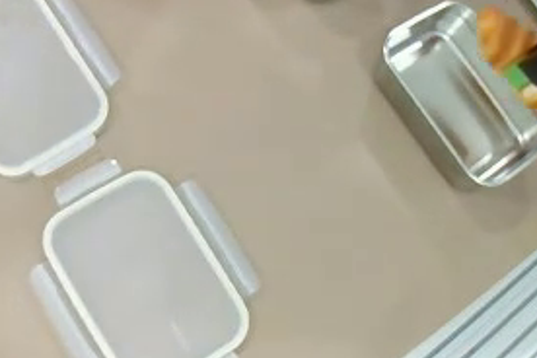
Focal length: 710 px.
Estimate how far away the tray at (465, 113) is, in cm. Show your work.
True span ≈ 19.4 cm
Opposite edges: (407, 22), (513, 176)
Span in the image = sqrt((513 - 407)^2 + (176 - 22)^2) = 187 px
Distance = focal length * true span / span in the image = 710 * 19.4 / 187 = 73.7 cm
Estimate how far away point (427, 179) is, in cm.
71.4
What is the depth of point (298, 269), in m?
0.658
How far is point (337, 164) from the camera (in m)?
0.696
